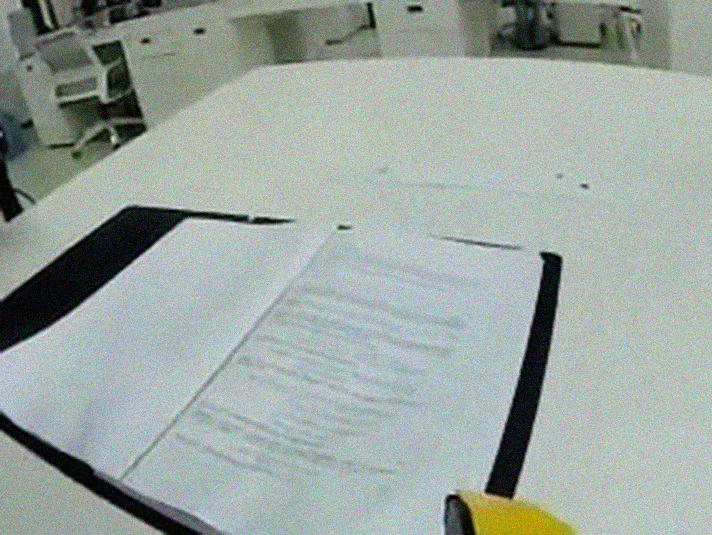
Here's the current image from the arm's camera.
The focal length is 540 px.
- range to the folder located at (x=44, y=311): 435 millimetres
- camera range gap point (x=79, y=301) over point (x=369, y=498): 194 millimetres
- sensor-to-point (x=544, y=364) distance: 334 millimetres
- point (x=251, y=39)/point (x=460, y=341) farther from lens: point (x=251, y=39)
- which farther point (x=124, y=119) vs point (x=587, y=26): point (x=587, y=26)
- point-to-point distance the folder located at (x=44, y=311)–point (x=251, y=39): 2635 millimetres
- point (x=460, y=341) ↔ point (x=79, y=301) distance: 337 millimetres
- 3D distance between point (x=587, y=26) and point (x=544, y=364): 5028 millimetres
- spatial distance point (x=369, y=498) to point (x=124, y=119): 3440 millimetres
